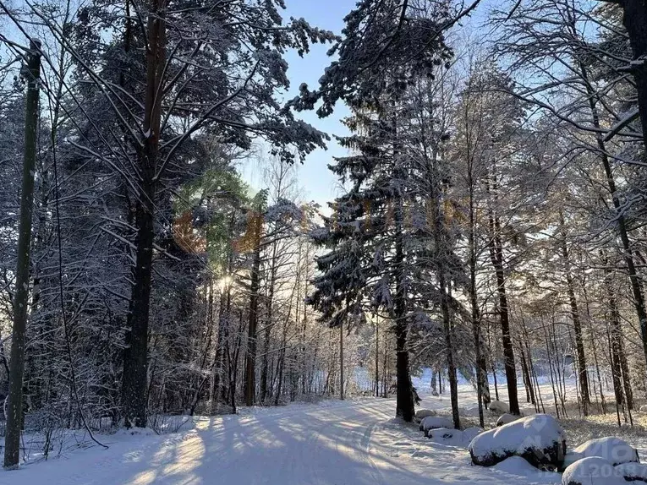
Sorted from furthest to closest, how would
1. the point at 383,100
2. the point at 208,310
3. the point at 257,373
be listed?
1. the point at 257,373
2. the point at 208,310
3. the point at 383,100

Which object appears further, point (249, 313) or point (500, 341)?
point (249, 313)

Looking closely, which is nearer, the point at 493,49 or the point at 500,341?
the point at 493,49

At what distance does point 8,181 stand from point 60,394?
610 cm

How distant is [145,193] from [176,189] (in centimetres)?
447

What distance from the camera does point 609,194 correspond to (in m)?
11.0

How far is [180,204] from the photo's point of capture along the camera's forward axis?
16.9 meters

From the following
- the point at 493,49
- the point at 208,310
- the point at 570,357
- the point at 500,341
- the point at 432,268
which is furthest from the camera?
the point at 570,357

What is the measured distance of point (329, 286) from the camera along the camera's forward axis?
57.9ft

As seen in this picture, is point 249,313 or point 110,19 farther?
point 249,313

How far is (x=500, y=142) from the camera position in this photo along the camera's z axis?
1159 centimetres

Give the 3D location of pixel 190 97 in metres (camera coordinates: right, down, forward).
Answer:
(-3.72, -4.08, 13.32)

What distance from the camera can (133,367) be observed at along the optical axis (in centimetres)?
1073

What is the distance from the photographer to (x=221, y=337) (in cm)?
2526

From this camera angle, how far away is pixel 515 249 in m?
13.7

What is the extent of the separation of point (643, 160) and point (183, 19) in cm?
1054

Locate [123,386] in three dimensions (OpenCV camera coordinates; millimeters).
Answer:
(-4410, 3158, 10811)

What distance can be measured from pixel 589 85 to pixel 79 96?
13280 mm

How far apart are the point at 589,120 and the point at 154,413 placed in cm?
1321

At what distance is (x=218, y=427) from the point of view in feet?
40.7

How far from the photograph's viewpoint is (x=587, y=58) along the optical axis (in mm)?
8331

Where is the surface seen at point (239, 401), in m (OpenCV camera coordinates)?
(-5.35, 10.14, 31.43)

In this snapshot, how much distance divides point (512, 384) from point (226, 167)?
13083 millimetres
